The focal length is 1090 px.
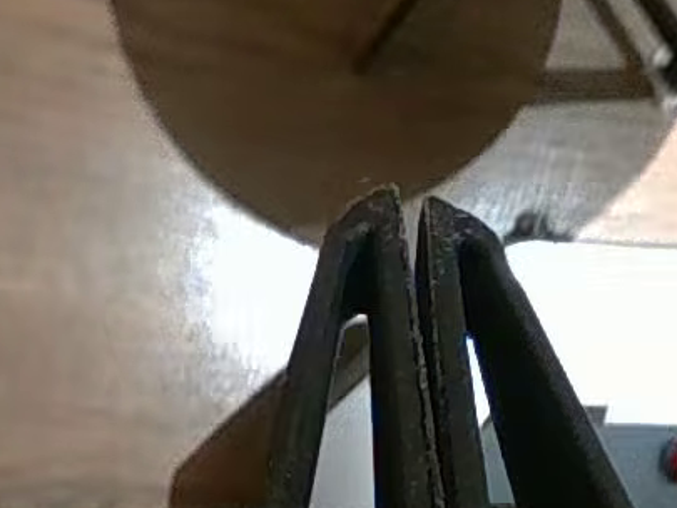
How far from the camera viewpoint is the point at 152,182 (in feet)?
3.036

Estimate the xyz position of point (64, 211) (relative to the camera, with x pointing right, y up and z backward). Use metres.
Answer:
(-0.232, 0.036, -0.905)

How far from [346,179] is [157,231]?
0.173 metres

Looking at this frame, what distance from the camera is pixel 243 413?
0.903 metres

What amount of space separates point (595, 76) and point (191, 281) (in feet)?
1.415

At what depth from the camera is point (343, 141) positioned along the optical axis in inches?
38.16

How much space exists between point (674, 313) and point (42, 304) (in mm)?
501

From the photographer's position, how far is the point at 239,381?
911 millimetres

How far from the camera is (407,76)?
3.260ft

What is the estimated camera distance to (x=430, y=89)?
996 mm

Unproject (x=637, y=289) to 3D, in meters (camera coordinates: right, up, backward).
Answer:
(0.182, -0.022, -0.670)

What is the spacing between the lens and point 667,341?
2.187 ft

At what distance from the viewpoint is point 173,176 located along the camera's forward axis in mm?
931

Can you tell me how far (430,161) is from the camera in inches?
38.70

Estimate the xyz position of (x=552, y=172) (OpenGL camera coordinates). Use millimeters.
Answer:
(195, 75, -1006)
